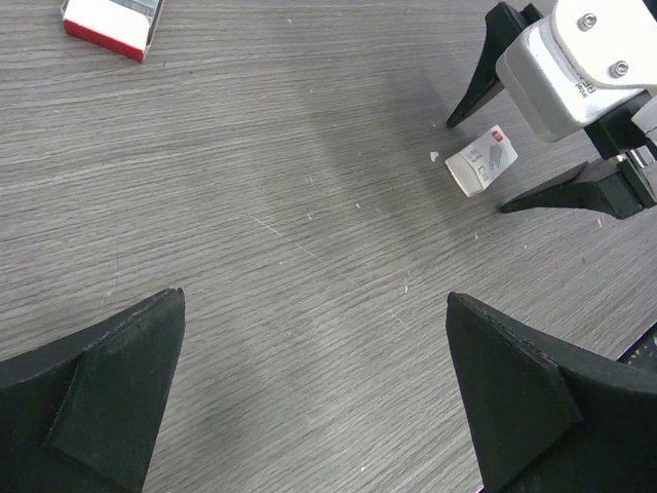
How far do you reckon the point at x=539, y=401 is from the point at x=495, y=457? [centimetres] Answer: 3.0 centimeters
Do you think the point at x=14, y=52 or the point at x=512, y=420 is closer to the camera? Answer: The point at x=512, y=420
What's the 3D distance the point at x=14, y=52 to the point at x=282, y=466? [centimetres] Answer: 22.0 centimeters
